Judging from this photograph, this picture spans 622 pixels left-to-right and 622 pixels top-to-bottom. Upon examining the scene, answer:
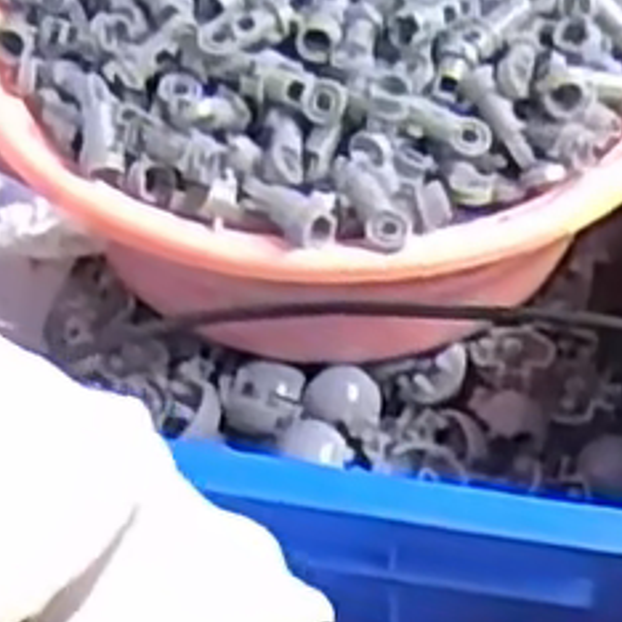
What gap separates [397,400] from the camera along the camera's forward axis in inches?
28.54

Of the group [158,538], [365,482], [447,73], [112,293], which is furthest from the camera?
[112,293]

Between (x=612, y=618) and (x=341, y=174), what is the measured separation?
206mm

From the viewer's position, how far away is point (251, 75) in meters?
0.658

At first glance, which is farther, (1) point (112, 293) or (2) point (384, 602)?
(1) point (112, 293)

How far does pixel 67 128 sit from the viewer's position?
2.203 ft

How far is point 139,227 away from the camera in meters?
0.629

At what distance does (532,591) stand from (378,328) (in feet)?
0.573

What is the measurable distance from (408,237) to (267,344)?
0.451ft

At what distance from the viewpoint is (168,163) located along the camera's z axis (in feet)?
2.087

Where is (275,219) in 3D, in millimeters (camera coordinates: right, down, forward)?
(-15, -37, 618)

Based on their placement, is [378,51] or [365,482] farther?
[378,51]

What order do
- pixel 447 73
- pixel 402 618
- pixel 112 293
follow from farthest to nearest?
pixel 112 293 > pixel 447 73 > pixel 402 618

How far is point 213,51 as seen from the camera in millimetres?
667

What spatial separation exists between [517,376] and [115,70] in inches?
9.09

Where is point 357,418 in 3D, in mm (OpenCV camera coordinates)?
(21, 49, 691)

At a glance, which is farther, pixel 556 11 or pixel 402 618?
pixel 556 11

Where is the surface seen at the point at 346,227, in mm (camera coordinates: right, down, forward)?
(14, -34, 611)

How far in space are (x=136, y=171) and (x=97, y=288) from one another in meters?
0.140

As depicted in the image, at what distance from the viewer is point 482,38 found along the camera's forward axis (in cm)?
66.9

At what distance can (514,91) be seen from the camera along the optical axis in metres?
0.649

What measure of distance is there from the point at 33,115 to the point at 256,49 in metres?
0.107

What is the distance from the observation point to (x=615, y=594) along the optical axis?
1.862 ft
